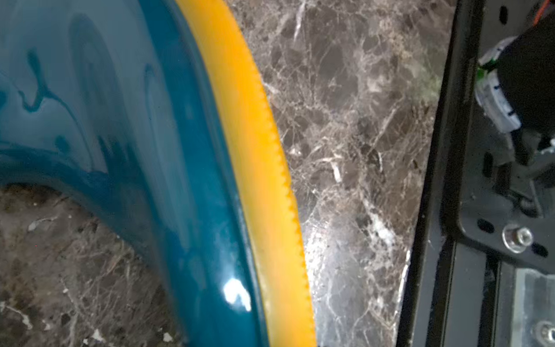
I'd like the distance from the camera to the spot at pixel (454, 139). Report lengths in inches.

8

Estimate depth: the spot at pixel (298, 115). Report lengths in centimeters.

18

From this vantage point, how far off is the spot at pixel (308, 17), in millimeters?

199

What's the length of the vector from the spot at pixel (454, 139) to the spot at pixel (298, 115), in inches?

4

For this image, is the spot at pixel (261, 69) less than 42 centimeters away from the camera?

Yes.

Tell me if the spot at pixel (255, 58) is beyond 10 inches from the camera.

No.

